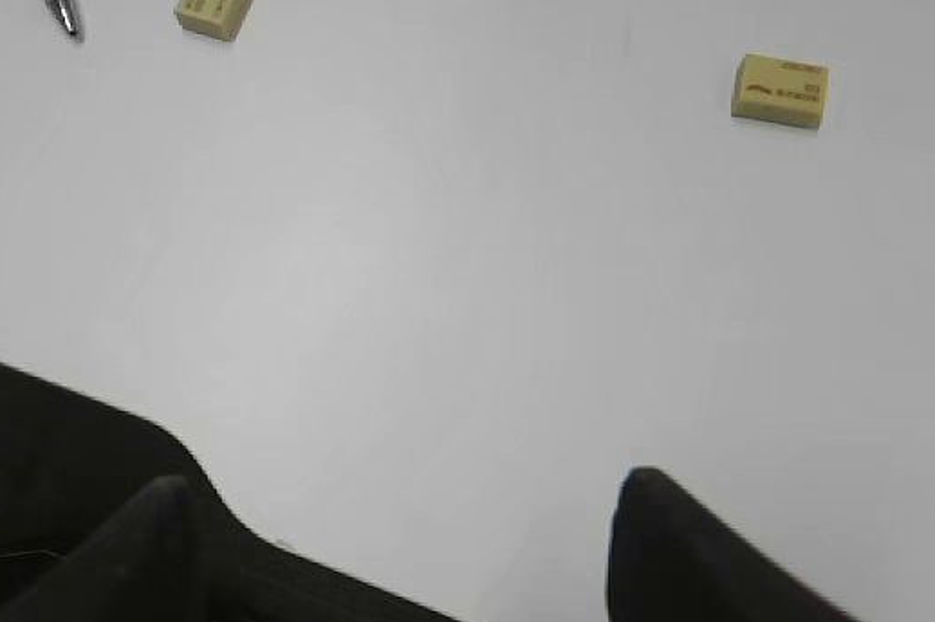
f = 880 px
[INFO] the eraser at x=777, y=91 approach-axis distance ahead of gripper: 0.245 metres
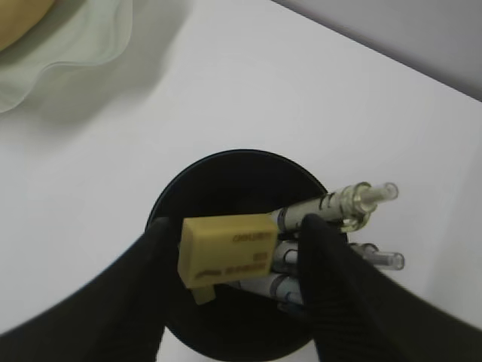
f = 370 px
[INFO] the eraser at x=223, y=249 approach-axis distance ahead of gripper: 0.010 metres
